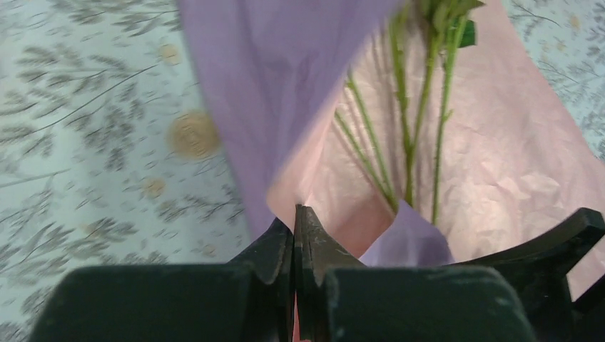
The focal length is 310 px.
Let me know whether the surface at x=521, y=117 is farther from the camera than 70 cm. No
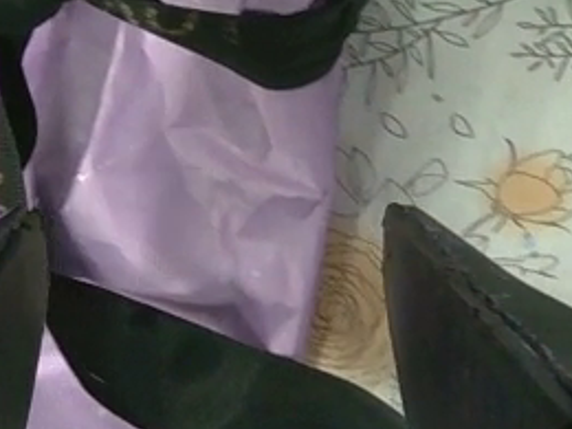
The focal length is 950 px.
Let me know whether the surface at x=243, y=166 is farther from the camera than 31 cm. No
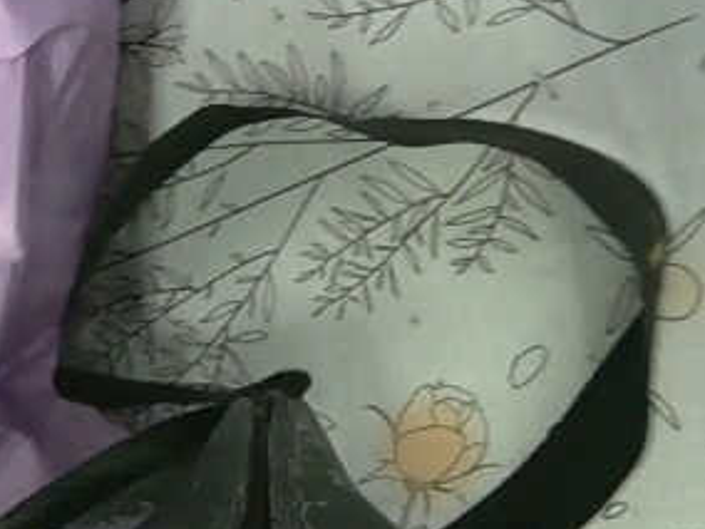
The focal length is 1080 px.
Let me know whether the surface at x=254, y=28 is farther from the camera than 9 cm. Yes
